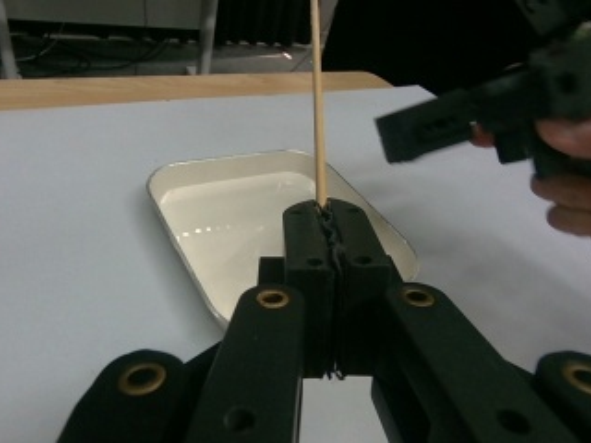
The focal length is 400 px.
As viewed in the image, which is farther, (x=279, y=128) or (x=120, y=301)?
(x=279, y=128)

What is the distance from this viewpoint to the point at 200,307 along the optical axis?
0.222m

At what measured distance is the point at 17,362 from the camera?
0.175 meters

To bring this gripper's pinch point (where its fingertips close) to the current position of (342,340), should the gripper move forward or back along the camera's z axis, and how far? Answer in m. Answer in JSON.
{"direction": "back", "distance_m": 0.040}

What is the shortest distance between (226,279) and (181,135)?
16.5 centimetres

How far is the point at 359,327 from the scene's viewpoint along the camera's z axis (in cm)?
7.3

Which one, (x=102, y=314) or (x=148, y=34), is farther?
(x=148, y=34)

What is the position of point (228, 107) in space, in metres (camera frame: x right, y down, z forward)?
(-0.069, -0.116, 0.408)

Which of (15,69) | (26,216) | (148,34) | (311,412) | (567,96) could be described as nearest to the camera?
(567,96)

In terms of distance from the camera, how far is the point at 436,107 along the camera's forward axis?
177mm

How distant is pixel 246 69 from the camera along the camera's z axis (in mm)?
2113

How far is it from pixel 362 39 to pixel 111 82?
1.043 m

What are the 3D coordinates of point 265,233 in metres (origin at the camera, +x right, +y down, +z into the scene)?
(-0.021, 0.008, 0.278)

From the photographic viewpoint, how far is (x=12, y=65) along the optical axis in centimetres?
138.6

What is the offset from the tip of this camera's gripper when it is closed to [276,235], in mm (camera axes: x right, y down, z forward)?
(-20, 2, 166)

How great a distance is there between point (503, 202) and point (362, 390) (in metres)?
0.281

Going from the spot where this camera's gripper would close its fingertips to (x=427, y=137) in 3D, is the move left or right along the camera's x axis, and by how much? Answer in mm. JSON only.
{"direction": "right", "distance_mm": 54}

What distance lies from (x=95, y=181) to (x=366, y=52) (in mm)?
1188

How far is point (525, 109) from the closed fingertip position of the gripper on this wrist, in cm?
11.6

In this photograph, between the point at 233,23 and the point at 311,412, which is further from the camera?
the point at 233,23

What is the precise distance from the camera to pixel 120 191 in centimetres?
27.6

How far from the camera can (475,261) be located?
12.61 inches

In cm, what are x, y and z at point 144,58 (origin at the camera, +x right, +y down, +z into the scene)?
(-72.1, -78.3, 188.9)

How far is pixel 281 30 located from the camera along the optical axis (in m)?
2.339

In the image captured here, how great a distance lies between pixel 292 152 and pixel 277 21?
2.237 m

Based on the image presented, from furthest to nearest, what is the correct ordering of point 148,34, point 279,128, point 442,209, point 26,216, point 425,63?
point 148,34 → point 425,63 → point 279,128 → point 442,209 → point 26,216

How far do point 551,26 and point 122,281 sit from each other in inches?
10.43
